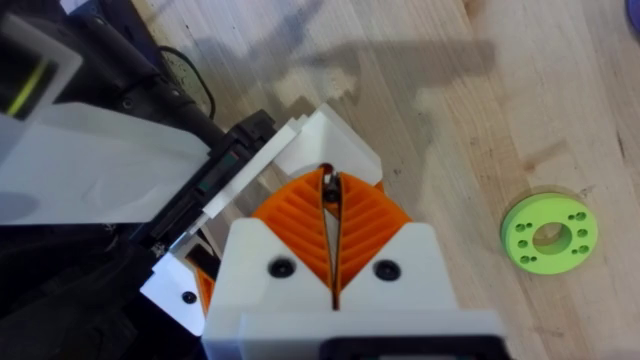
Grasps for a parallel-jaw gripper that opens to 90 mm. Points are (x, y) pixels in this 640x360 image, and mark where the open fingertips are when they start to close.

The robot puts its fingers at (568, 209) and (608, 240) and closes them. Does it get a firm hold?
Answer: No

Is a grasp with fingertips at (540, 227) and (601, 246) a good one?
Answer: Yes

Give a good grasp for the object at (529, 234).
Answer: [[503, 263], [542, 231]]

